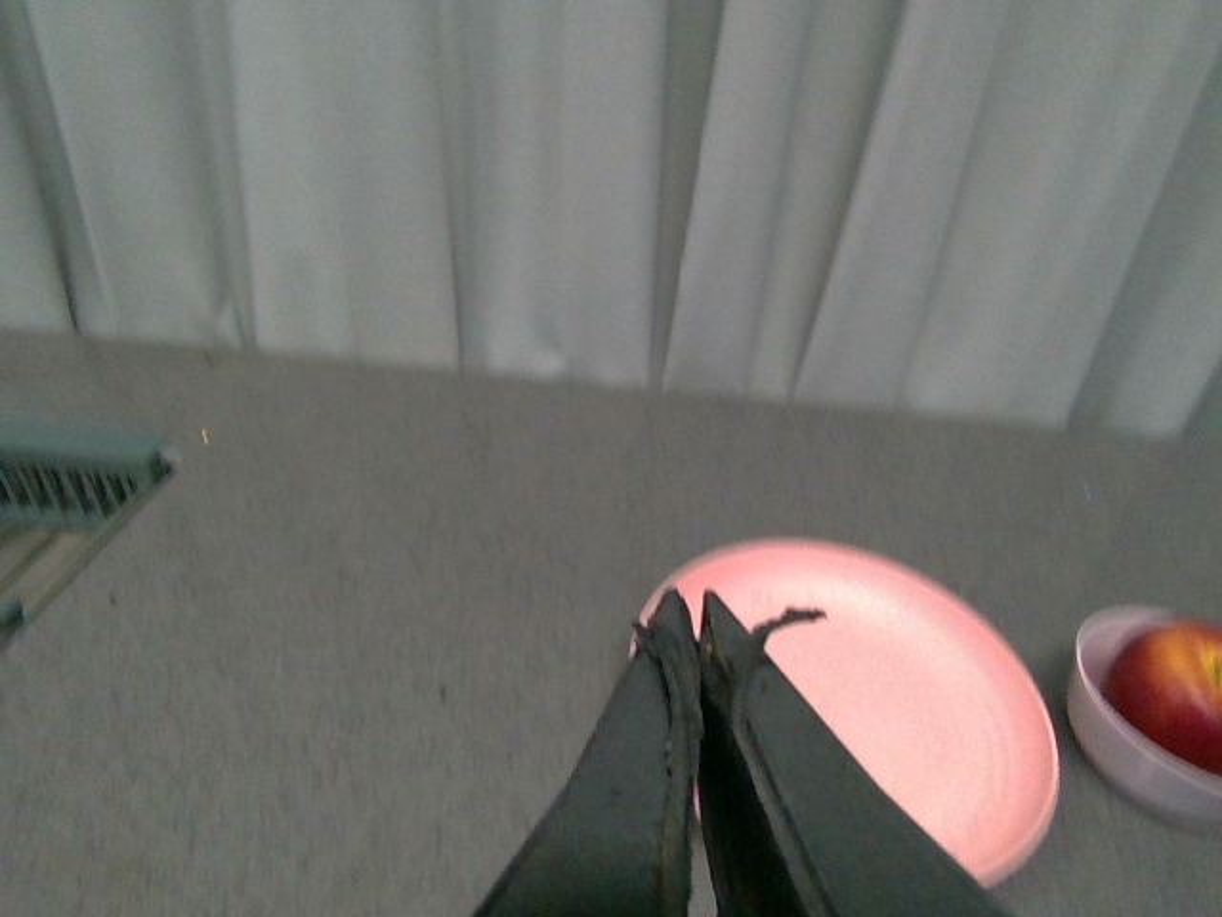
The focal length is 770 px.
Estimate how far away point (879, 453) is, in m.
0.668
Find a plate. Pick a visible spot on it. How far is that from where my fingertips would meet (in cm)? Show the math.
Where the fingertips would meet: pixel (686, 609), depth ~ 10.2 cm
Plate: pixel (909, 677), depth ~ 45.2 cm
Ahead = object depth - fingertip depth = 45.2 - 10.2 = 35.0 cm
Right of the fingertips ~ 16.8 cm
Down from the fingertips ~ 10.4 cm
Distance = sqrt(ahead**2 + right**2 + down**2) = sqrt(35.0**2 + 16.8**2 + 10.4**2) = 40.2 cm
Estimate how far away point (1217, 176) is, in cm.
61.3
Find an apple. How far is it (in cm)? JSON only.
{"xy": [1165, 679], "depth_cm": 39.1}
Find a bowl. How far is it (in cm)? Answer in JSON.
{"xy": [1173, 788], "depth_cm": 38.2}
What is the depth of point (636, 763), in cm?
6.9
